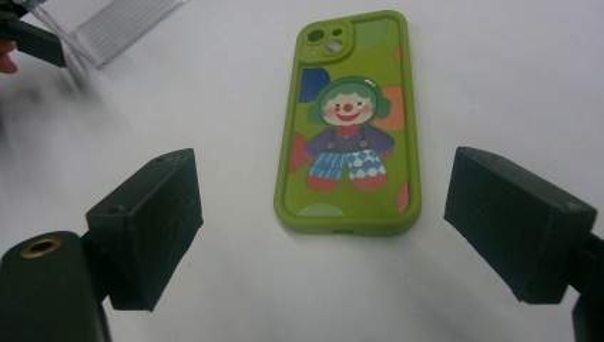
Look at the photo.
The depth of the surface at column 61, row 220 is 22.2cm.
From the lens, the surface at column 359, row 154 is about 16.7cm away.
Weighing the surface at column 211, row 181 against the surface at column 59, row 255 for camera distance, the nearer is the surface at column 59, row 255.
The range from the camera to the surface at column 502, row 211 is 7.8cm.
